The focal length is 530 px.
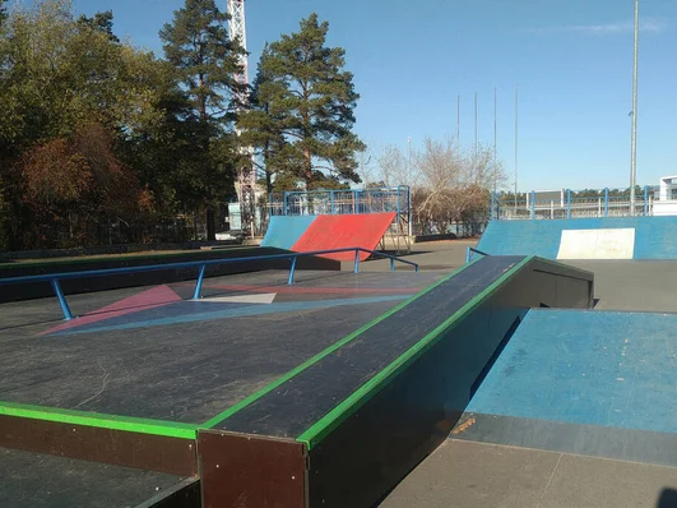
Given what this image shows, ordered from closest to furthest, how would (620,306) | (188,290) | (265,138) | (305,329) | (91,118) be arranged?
(305,329) < (188,290) < (620,306) < (91,118) < (265,138)

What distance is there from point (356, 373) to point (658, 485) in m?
2.24

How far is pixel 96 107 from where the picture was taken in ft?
93.5

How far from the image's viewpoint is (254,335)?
16.9ft

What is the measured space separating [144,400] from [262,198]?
40307 millimetres

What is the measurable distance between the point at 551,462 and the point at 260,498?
8.05ft

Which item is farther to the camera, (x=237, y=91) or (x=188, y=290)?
(x=237, y=91)

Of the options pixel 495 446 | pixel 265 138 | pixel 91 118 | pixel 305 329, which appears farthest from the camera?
pixel 265 138

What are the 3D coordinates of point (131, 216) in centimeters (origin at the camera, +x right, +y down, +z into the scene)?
(-1132, -206, 2923)

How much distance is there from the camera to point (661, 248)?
18.9m

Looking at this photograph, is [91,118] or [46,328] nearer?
[46,328]

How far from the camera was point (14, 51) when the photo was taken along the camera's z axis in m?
25.0

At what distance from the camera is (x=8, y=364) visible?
14.0 feet

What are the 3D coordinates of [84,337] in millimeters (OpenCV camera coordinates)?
(-2477, 814, 5206)

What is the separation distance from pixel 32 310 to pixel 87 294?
1.54 meters

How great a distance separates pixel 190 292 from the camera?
27.4ft

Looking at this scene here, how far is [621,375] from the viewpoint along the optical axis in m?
4.82

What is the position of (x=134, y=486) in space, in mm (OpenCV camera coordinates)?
(-956, 1090, 2499)

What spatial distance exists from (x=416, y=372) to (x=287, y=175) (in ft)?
120

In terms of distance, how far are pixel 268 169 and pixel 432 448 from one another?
36.7 m

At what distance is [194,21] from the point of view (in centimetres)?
4120

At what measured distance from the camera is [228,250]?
11.6 meters

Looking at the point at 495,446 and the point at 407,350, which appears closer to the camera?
the point at 407,350
